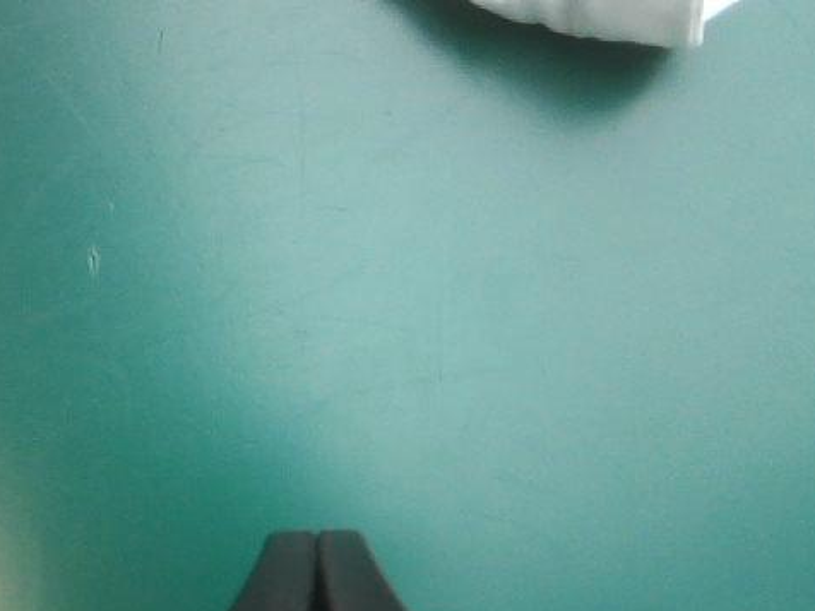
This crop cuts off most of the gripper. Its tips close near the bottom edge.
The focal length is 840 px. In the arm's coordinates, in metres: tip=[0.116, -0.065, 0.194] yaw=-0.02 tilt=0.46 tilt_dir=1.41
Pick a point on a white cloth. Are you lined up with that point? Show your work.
White cloth: at (668, 24)
Spot straight below the gripper: (291, 519)
Error right in the image ≈ 0.107 m
Error up in the image ≈ 0.133 m
Image right, in the arm's axes = (cos(yaw), sin(yaw)) = (cos(-0.02), sin(-0.02)) = (1.000, -0.020)
Image up, in the arm's axes = (-sin(yaw), cos(yaw)) = (0.020, 1.000)
Move = error right × image right + error up × image up = 0.107 × (1.000, -0.020) + 0.133 × (0.020, 1.000) = (0.110, 0.131) m
New position = tip + move = (0.116, -0.065) + (0.110, 0.131) = (0.226, 0.066) m
Distance to move = √(0.110² + 0.131²) = 0.171 m
Lined up (within 0.02 m)? 0.171 ≥ 0.02, so no
